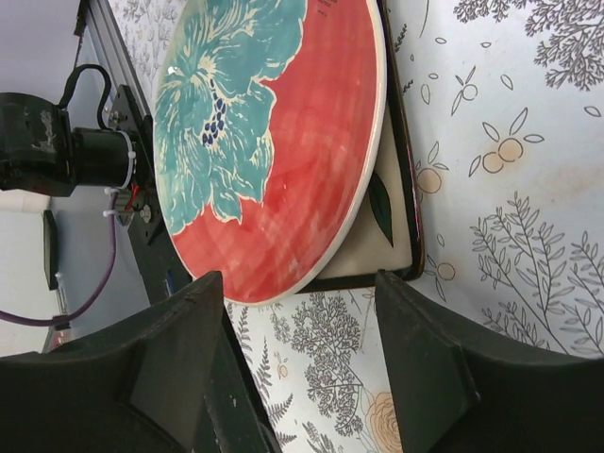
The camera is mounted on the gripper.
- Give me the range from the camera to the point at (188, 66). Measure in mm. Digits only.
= 275
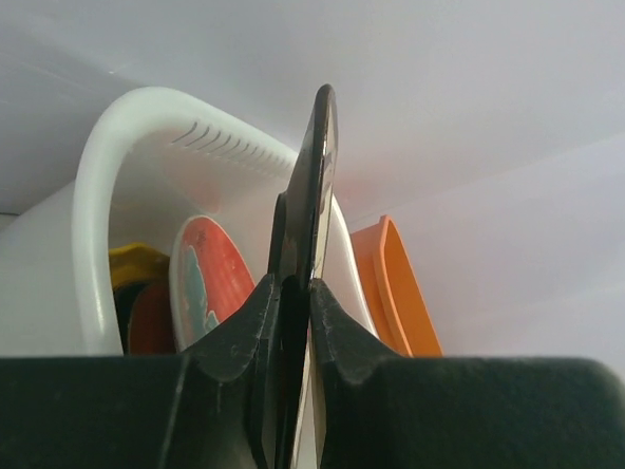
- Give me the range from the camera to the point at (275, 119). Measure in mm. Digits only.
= 272
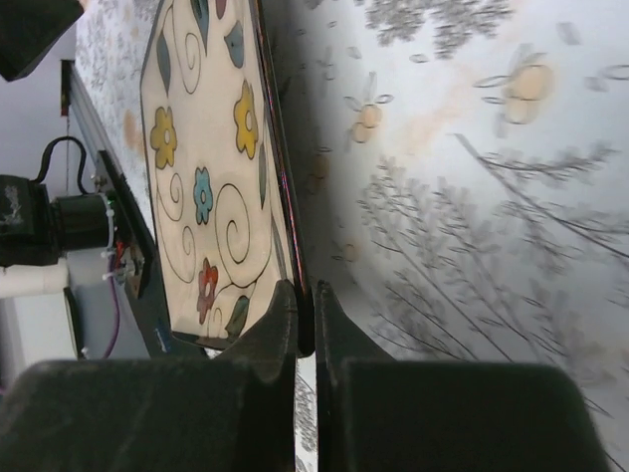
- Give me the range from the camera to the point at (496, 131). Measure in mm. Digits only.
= 121
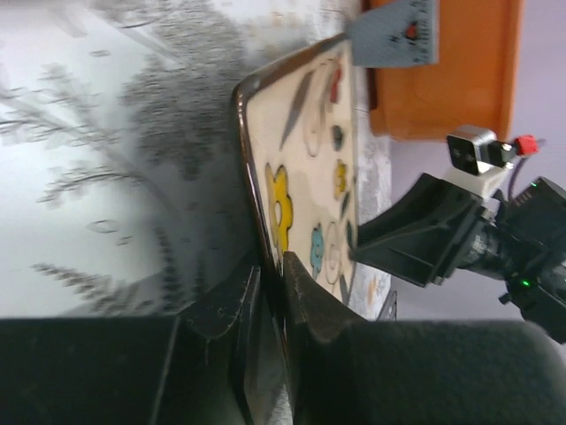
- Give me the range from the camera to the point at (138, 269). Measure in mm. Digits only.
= 126
